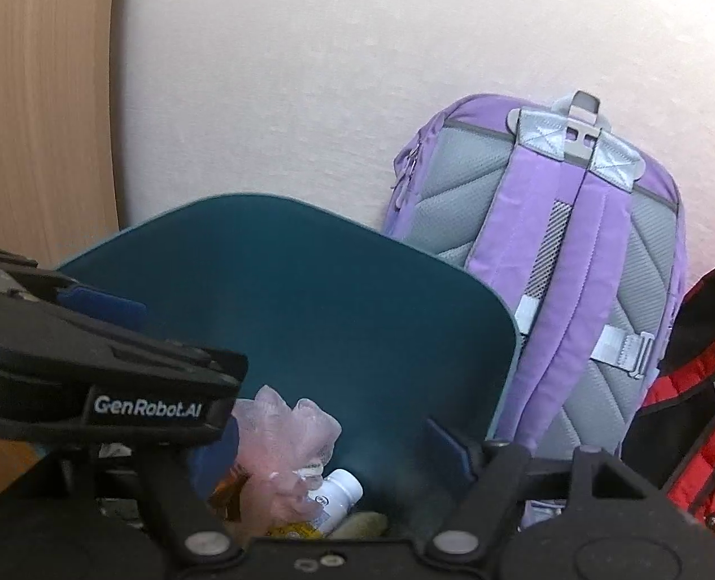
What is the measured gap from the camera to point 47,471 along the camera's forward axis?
2.57 inches

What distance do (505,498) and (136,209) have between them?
780mm

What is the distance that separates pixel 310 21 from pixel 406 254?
1.233 feet

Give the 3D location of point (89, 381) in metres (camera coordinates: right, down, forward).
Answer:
(-0.054, 0.017, 0.071)

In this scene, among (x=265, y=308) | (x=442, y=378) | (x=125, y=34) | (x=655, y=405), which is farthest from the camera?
(x=125, y=34)

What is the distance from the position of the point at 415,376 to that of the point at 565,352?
0.512 feet

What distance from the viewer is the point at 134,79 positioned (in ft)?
1.795

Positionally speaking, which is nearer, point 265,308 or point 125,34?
point 265,308

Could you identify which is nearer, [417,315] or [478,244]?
[417,315]

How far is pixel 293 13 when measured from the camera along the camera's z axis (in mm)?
446

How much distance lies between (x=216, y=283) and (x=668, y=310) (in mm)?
424

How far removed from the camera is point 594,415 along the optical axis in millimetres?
360

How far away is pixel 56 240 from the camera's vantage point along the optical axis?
24.25 inches

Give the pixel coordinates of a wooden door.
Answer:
(9,82)

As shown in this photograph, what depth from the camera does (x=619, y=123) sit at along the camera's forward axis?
39.0 cm

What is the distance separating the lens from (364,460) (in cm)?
35.0

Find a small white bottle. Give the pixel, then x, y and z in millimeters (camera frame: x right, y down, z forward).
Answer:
[337, 496], at (-17, 187, 350)

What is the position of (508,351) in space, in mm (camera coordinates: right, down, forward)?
(76, 30, 200)

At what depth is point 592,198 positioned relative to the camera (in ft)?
1.123
